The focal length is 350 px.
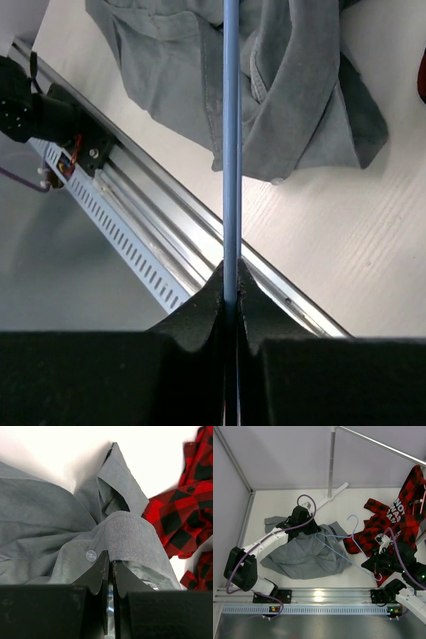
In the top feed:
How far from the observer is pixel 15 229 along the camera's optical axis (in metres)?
0.647

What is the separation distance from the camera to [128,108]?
0.484 meters

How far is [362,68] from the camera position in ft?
0.969

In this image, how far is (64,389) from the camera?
0.104ft

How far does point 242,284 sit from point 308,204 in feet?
0.739

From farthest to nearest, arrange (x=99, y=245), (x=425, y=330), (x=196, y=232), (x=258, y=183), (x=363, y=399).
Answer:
(x=99, y=245)
(x=196, y=232)
(x=258, y=183)
(x=425, y=330)
(x=363, y=399)

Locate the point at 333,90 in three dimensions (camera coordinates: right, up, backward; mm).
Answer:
(88, 89, -246)

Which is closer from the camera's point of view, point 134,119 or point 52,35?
point 134,119

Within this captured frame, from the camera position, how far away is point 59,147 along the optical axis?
580 mm

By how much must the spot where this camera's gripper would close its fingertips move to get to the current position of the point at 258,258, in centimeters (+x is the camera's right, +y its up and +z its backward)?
(3.8, -2.5, -19.9)

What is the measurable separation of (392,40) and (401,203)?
0.139 m

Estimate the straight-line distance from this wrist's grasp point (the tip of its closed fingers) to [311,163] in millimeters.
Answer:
169

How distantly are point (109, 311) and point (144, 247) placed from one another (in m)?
0.108

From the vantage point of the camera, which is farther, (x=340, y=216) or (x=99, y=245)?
(x=99, y=245)

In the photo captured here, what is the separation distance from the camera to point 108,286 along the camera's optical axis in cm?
48.0

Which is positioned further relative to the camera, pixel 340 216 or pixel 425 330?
pixel 340 216

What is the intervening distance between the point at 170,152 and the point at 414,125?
0.267 m

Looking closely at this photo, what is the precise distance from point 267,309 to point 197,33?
343mm

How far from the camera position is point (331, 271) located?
11.87 inches

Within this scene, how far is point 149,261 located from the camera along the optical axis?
0.436 meters

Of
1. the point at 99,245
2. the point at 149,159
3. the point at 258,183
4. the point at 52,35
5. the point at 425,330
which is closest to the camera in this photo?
the point at 425,330

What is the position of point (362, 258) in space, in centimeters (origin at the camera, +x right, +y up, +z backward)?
(12.7, -3.9, -28.6)

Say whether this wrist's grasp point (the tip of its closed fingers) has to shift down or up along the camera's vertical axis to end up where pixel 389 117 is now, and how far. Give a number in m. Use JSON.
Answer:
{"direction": "up", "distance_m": 0.101}

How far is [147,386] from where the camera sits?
0.103ft

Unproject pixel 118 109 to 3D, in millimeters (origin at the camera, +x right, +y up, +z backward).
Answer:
(-131, 145, -498)

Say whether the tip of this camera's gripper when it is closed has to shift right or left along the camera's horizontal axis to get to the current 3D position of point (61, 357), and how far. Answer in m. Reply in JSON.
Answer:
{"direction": "left", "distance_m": 0.022}

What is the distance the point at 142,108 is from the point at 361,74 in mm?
270
